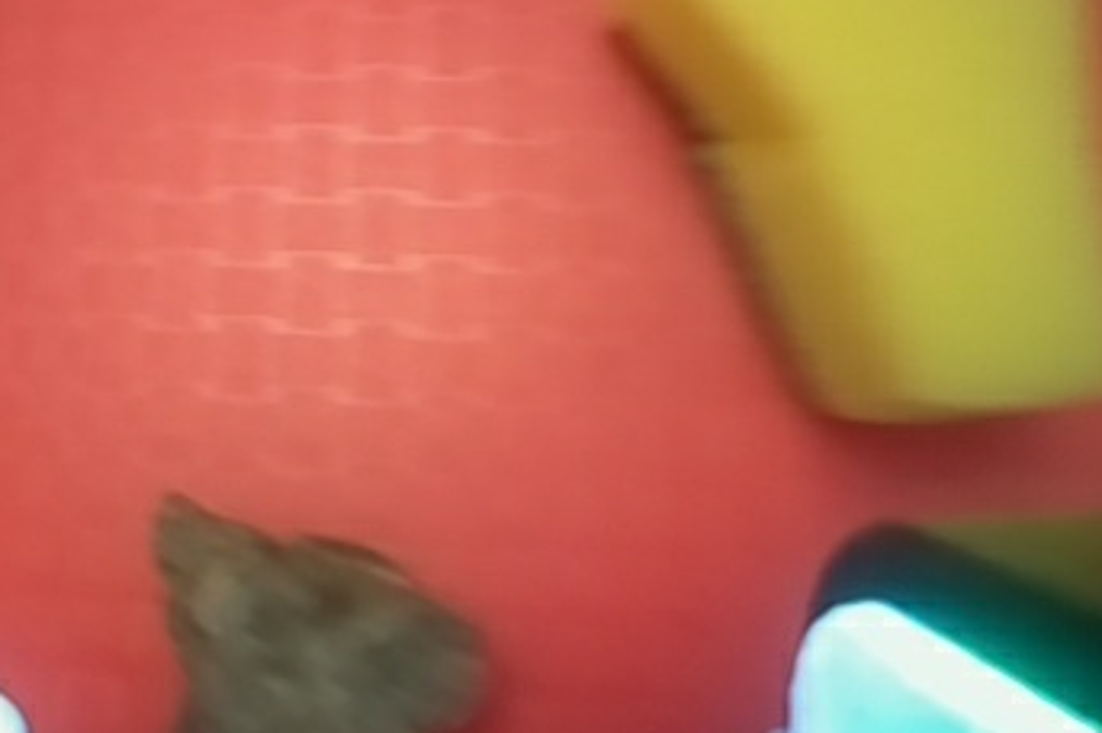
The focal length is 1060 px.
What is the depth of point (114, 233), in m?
0.137
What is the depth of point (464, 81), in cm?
13.8
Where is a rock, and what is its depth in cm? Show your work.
Pixel: (303, 692)
Edges: (180, 698), (482, 694)
Apparent span = sqrt((482 - 180)**2 + (698 - 694)**2) = 302 px
Real span ~ 2.9 cm
Depth = focal length * real span / apparent span = 1060 * 2.9 / 302 = 10.2 cm
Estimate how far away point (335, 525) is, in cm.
12.8
